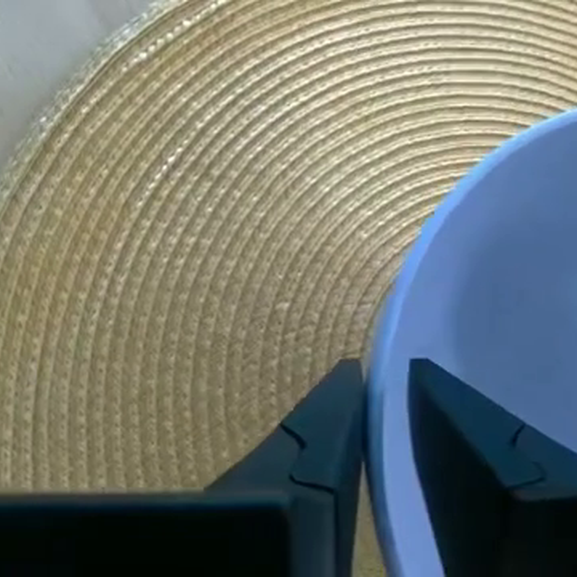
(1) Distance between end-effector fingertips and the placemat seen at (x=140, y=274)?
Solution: 0.093 m
